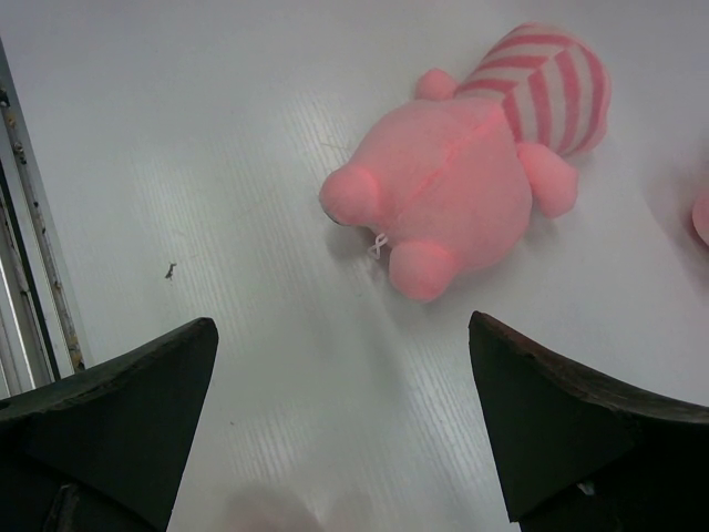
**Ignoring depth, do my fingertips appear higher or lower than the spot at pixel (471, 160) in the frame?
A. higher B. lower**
B.

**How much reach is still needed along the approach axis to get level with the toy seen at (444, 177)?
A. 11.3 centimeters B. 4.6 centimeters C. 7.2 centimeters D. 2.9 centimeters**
A.

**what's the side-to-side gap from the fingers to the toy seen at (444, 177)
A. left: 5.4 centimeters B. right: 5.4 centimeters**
B.

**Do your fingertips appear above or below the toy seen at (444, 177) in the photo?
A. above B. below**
B.

